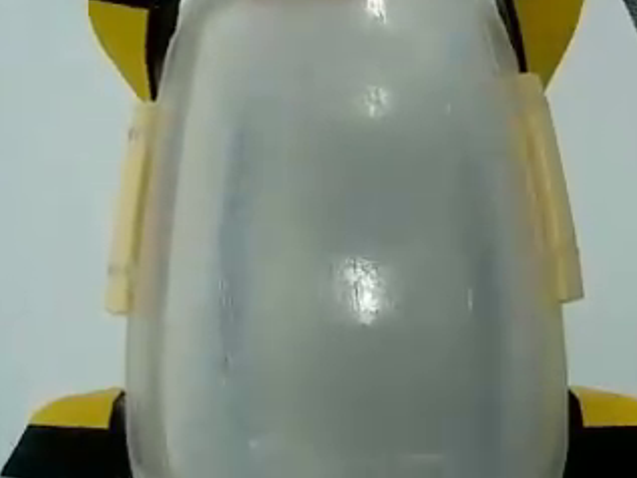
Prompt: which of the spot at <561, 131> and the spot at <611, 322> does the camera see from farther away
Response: spot at <561, 131>

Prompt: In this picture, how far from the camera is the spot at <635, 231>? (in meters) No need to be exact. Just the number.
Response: 0.15

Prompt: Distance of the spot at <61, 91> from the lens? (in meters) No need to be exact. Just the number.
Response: 0.23

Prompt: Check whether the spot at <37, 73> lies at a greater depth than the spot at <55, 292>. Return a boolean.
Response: true

